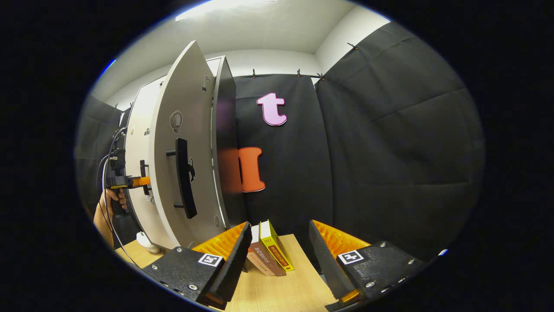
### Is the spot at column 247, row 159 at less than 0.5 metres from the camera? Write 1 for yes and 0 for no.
0

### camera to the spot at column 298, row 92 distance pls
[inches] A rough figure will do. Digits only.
38

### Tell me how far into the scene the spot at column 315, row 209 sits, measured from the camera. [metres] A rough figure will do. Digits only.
0.85

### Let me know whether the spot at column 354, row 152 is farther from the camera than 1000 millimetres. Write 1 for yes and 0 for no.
0

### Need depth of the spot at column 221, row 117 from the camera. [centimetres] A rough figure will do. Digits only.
46

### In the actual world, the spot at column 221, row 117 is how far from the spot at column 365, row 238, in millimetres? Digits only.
1027

